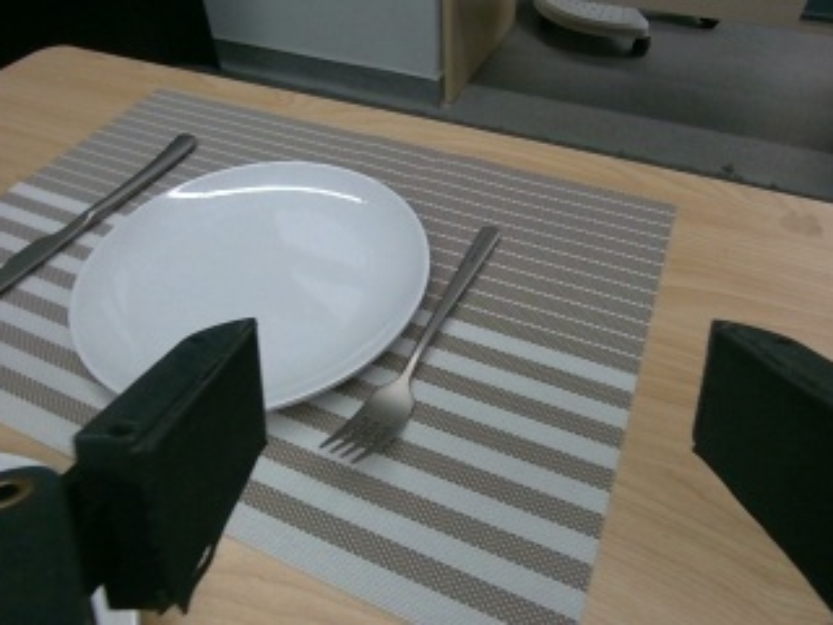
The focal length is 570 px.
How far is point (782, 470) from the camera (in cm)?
7.9
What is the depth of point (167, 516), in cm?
6.5
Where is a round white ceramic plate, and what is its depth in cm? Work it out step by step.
Pixel: (285, 243)
Edge pixels: (84, 264), (421, 299)
Size in the image = sqrt((421 - 84)^2 + (299 - 264)^2) = 339 px
Physical size: about 20.0 cm
Distance = focal length * physical size / size in the image = 570 * 20.0 / 339 = 33.6 cm
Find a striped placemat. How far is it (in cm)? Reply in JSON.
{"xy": [449, 527], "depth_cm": 24.2}
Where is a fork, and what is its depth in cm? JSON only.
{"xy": [373, 428], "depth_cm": 27.2}
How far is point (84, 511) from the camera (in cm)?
6.2
